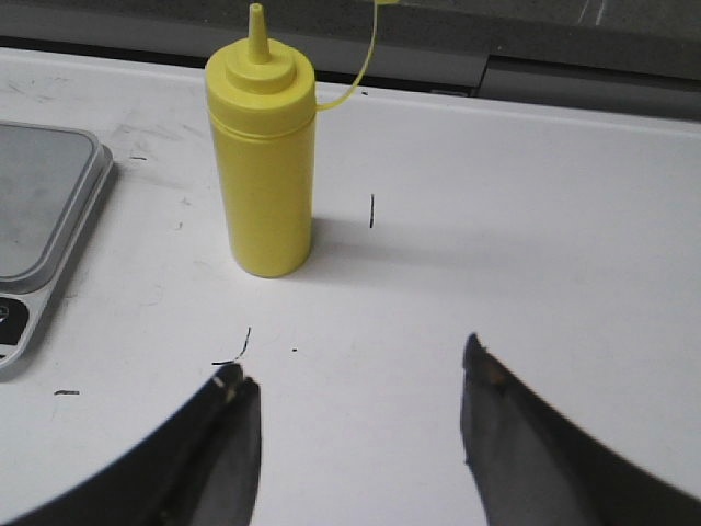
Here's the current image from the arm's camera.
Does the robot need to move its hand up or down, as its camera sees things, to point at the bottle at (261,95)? up
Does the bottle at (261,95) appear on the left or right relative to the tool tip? left
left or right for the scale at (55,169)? left
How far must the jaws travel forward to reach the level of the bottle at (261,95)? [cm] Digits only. 20.0
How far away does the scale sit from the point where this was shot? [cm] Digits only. 41.0
